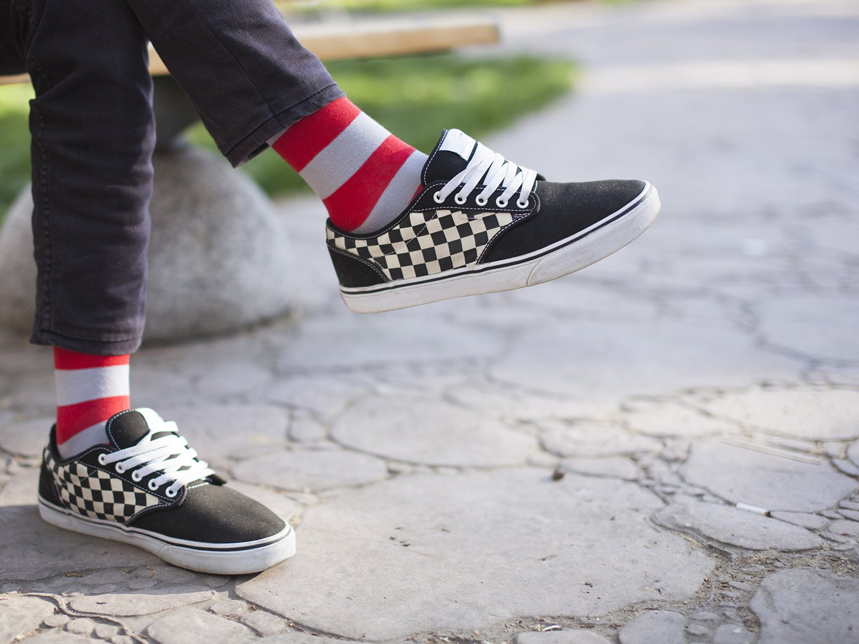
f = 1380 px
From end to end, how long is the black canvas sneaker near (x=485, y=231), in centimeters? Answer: 27.9 cm
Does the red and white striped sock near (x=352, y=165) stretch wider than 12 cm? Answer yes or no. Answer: no
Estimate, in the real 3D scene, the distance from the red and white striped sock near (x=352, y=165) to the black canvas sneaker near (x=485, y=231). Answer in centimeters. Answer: 12.6 cm
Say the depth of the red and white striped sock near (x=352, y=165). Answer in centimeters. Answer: 117.3 cm
